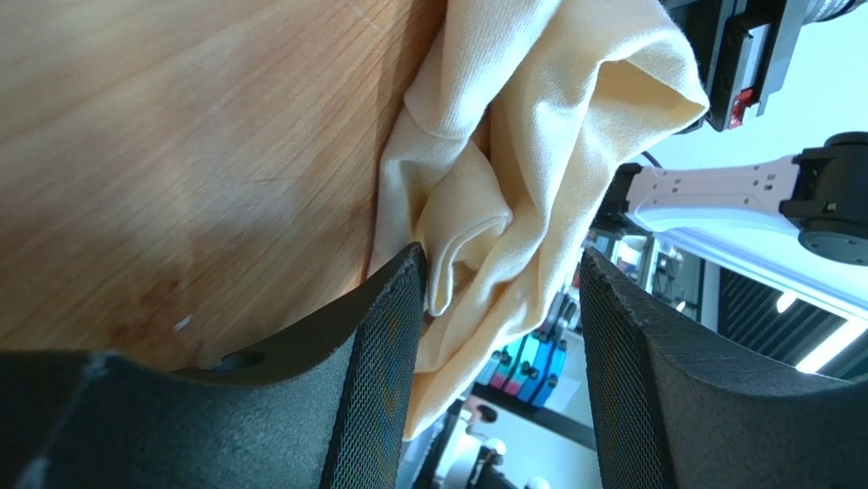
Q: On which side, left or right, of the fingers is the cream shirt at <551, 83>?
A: Right.
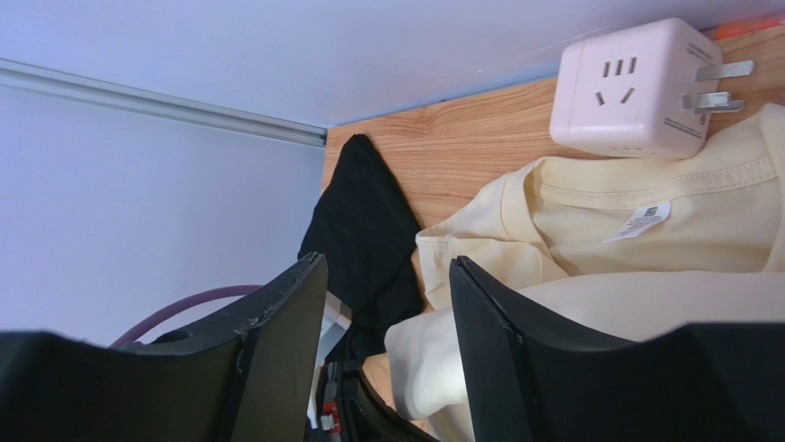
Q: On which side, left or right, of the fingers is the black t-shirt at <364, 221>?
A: Left.
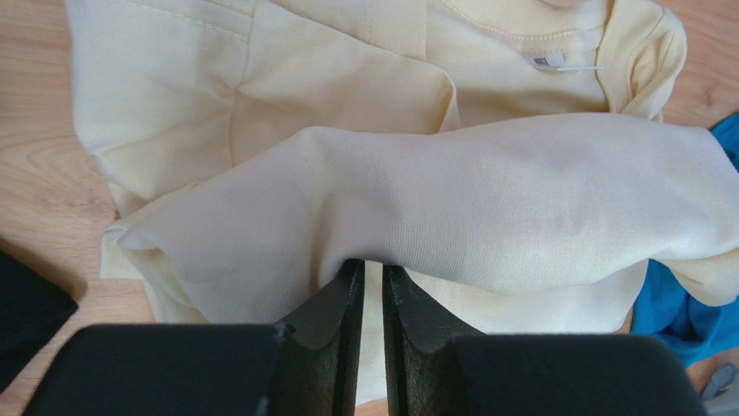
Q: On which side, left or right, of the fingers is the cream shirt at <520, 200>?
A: Right.
